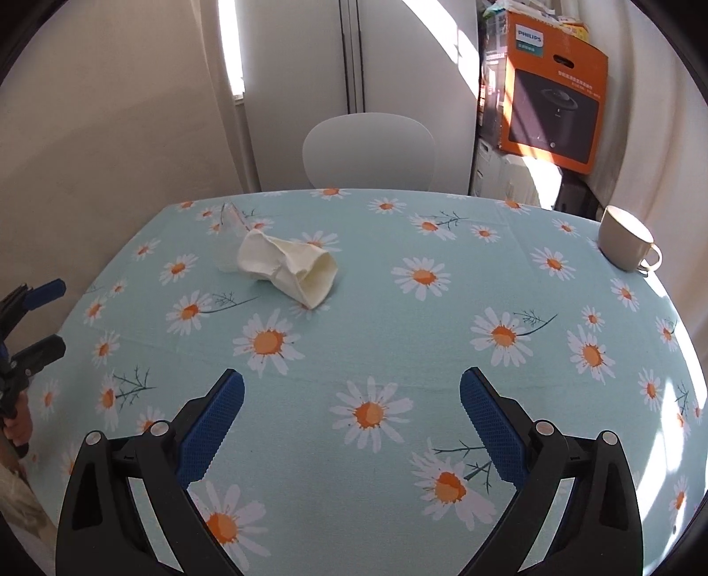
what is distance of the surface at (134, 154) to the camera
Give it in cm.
About 36.5 cm.
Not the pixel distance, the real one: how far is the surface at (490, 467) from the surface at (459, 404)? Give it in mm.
Looks like 53 mm.
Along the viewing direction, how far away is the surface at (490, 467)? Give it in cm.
Approximately 13.6 cm.
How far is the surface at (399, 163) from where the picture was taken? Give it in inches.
28.2 in from the camera.
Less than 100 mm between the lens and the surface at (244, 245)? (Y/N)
N
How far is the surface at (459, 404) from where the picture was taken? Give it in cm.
It's 17.2 cm away.
